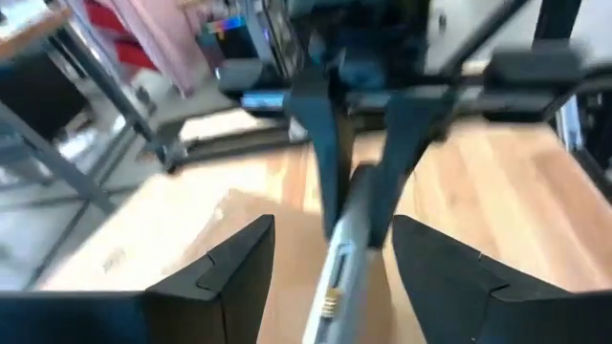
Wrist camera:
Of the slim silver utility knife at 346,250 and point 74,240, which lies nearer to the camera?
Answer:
That's the slim silver utility knife at 346,250.
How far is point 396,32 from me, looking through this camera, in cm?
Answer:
That's 15.2 centimeters.
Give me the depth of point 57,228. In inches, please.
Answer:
Its depth is about 76.3 inches.
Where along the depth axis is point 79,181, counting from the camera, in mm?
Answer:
I'd estimate 1449 millimeters.
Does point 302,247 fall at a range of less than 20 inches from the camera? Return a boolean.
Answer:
True
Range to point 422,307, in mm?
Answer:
Around 85 millimeters.
